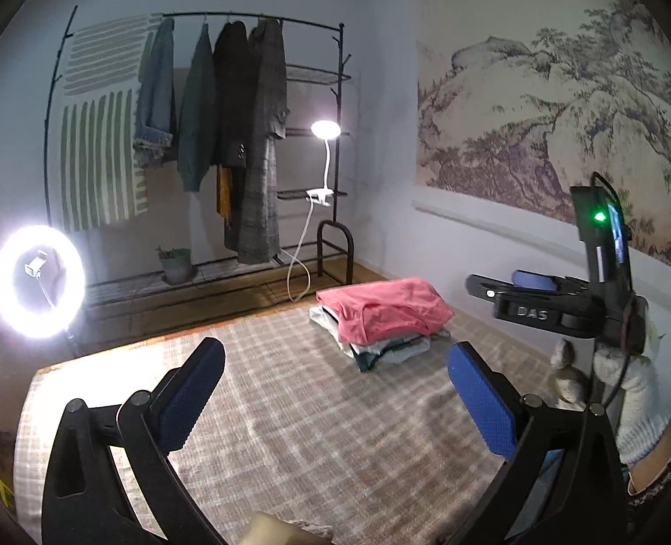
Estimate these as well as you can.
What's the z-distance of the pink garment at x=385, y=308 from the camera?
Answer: about 58.6 cm
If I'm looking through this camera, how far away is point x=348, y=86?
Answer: about 146.7 cm
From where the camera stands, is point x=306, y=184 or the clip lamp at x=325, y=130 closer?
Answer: the clip lamp at x=325, y=130
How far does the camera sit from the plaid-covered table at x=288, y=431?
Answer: about 36.3 cm
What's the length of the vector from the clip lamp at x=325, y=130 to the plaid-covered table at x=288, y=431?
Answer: about 94.5 cm
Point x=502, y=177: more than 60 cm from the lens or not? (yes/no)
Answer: yes
